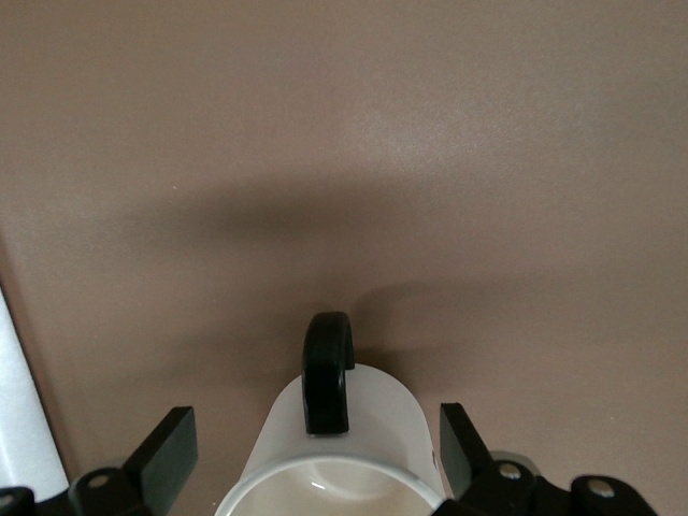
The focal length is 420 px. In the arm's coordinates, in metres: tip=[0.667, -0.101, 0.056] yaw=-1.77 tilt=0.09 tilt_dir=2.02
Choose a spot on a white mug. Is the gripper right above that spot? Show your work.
White mug: at (359, 457)
Where the gripper would land: (319, 411)
Error right in the picture ≈ 0.016 m
Error up in the picture ≈ -0.009 m
Picture right, in the arm's axes = (cos(yaw), sin(yaw)) = (cos(-1.77), sin(-1.77)) = (-0.198, -0.980)
Picture up, in the arm's axes = (-sin(yaw), cos(yaw)) = (0.980, -0.198)
Move = error right × picture right + error up × picture up = 0.016 × (-0.198, -0.980) + (-0.009) × (0.980, -0.198) = (-0.012, -0.014) m
Goal = tip + move = (0.667, -0.101) + (-0.012, -0.014) = (0.655, -0.115) m
Distance to move = √((-0.012)² + (-0.014)²) = 0.018 m
Lined up (within 0.02 m)? 0.018 < 0.02, so yes
